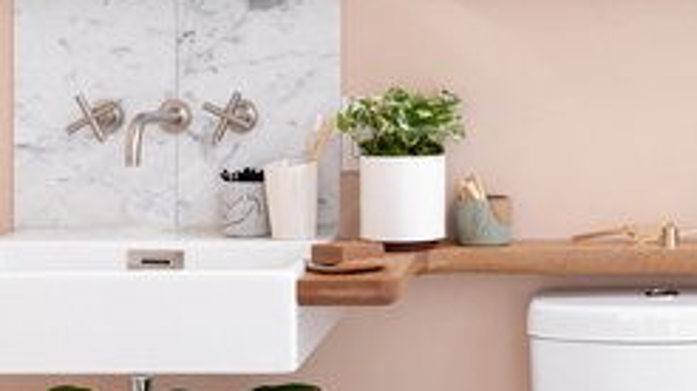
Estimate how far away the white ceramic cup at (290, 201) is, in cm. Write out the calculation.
Edges: (290, 160), (290, 241)
Physical size ≈ 12.0 cm
Apparent size = 241 − 160 = 81 px
Focal length ≈ 1580 px
Distance = focal length × physical size ÷ apparent size = 1580 × 12.0 ÷ 81 = 234.1 cm
